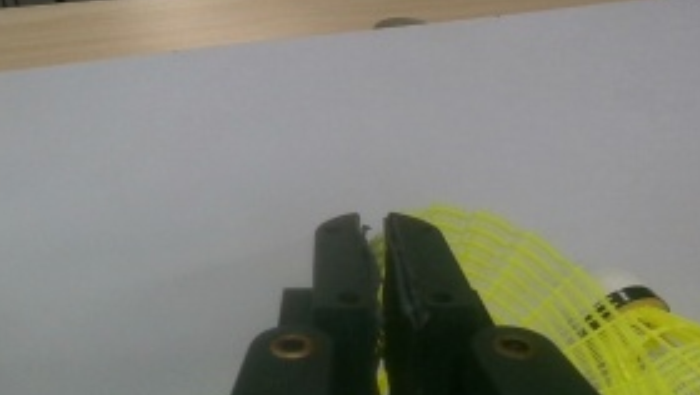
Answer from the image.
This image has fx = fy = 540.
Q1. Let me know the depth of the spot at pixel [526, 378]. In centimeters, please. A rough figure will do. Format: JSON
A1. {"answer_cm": 6}

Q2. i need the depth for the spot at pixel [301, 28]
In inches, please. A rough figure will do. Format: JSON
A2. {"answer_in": 13}

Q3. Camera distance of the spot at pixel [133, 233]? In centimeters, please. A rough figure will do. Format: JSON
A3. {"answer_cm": 19}

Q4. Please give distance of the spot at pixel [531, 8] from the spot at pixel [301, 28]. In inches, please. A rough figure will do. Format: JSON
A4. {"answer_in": 7}

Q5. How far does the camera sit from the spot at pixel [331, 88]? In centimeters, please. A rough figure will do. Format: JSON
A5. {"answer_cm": 27}

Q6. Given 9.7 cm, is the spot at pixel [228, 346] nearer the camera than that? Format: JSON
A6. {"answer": false}

